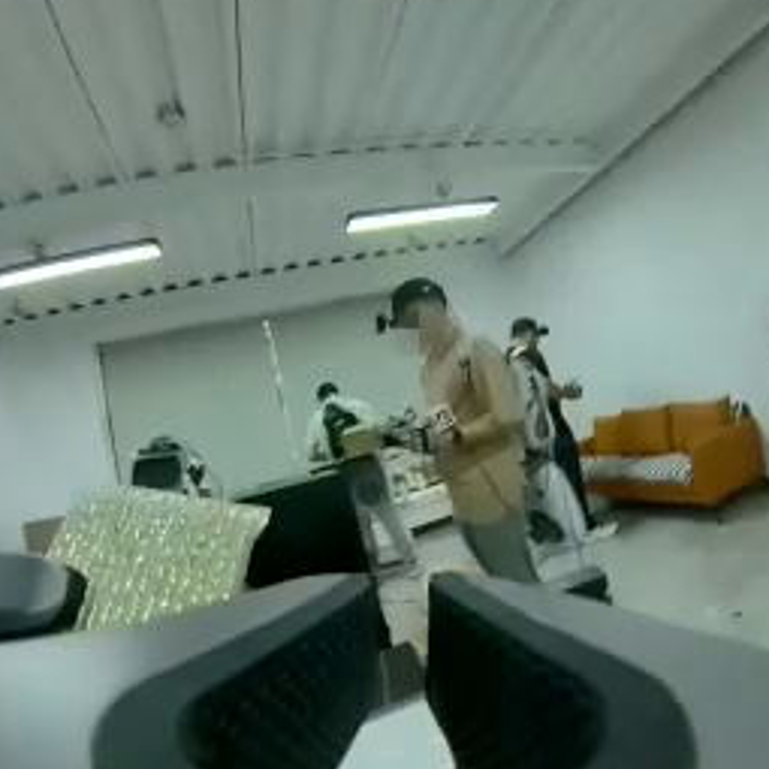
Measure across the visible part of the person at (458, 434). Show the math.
Real span ≈ 35.4 cm
Opposite edges: (423, 444), (522, 417)
Span in the image = √((522 − 423)² + (444 − 417)²) = 103 px
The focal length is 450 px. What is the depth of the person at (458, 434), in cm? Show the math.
Distance from the camera = focal length × real span / span in the image = 450 × 35.4 / 103 = 154.7 cm
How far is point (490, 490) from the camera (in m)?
1.533
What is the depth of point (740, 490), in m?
2.725
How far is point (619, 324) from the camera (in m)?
3.824
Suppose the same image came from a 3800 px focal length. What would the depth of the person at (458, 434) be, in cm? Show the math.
Distance from the camera = focal length × real span / span in the image = 3800 × 35.4 / 103 = 1306.0 cm
